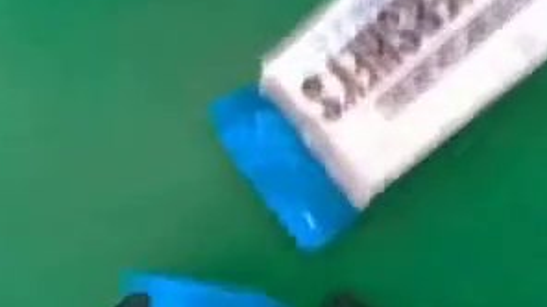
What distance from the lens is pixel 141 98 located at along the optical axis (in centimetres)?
12.2

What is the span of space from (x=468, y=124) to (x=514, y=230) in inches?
0.77

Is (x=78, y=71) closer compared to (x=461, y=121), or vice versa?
(x=461, y=121)

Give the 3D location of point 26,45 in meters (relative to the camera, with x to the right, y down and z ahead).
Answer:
(-0.054, -0.024, 0.128)

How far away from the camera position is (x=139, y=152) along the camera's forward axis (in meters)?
0.123

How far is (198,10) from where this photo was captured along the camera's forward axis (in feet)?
0.391

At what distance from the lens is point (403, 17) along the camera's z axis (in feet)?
0.336

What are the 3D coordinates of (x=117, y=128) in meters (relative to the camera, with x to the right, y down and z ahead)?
(-0.033, -0.005, 0.124)

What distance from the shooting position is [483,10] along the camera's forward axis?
99 millimetres

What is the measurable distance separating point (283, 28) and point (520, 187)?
5.0 centimetres

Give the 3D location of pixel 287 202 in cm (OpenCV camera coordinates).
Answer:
(0.2, 0.9, 11.2)

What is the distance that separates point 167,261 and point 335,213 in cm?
3.7

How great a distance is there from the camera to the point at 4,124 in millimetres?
130

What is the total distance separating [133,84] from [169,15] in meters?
0.015

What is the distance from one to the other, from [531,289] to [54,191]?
9.5 cm

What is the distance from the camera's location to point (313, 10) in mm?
114

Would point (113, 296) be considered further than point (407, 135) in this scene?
Yes

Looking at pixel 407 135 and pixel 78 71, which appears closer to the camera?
pixel 407 135

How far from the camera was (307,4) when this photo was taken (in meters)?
0.114

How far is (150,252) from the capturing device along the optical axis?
0.123 m
